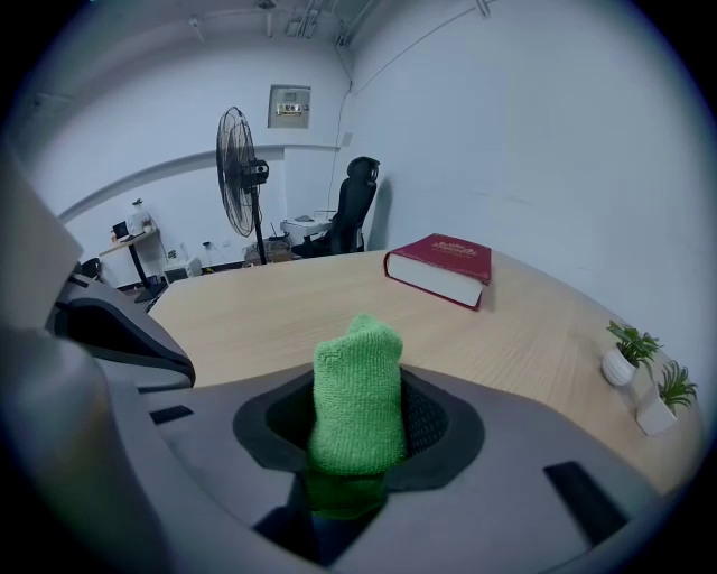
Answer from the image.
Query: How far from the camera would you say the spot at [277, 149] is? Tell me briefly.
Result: 1.557 m, roughly.
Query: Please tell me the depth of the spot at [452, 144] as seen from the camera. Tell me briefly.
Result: Roughly 0.677 m.
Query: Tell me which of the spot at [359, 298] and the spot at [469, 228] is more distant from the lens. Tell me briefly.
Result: Farther: the spot at [469, 228]
